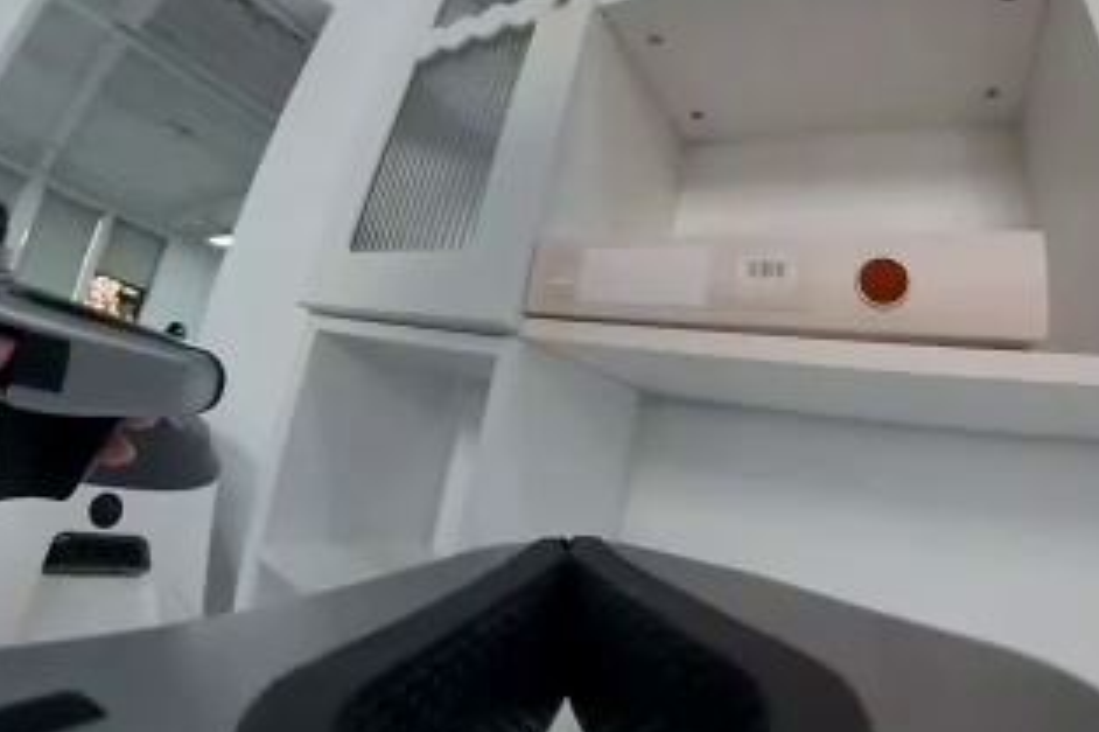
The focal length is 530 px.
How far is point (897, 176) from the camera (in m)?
0.483
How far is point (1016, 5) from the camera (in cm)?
30.8
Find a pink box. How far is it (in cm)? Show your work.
Pixel: (803, 278)
Edges: (787, 239), (787, 330)
Apparent size = 330 - 239 = 91 px
True size ≈ 5.1 cm
Depth = focal length × true size / apparent size = 530 × 5.1 / 91 = 29.7 cm
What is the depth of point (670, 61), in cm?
49.1
